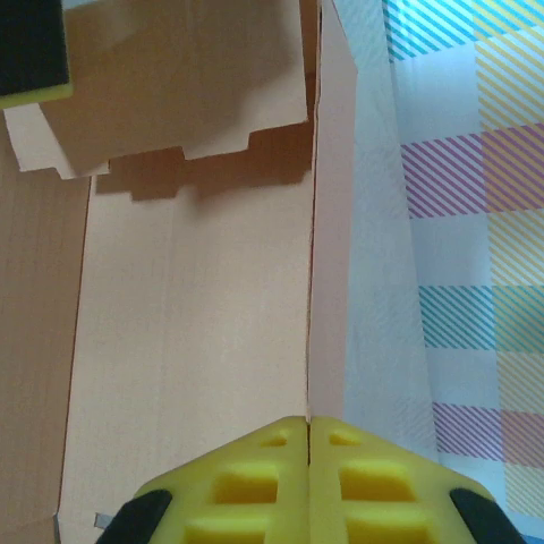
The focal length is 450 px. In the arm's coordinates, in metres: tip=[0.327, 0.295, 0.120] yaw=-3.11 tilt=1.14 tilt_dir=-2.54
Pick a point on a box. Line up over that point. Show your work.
Box: at (145, 311)
Where the gripper would land: (23, 393)
Error right in the image ≈ 0.026 m
Error up in the image ≈ 0.026 m
Image right, in the arm's axes = (cos(yaw), sin(yaw)) = (cos(-3.11), sin(-3.11)) = (-1.000, -0.032)
Image up, in the arm's axes = (-sin(yaw), cos(yaw)) = (0.032, -1.000)
Move = error right · image right + error up · image up = 0.026 · (-1.000, -0.032) + 0.026 · (0.032, -1.000) = (-0.025, -0.027) m
New position = tip + move = (0.327, 0.295) + (-0.025, -0.027) = (0.302, 0.268) m
Length of the move = √((-0.025)² + (-0.027)²) = 0.037 m
Lined up before the move (within 0.02 m)? 0.037 ≥ 0.02, so no
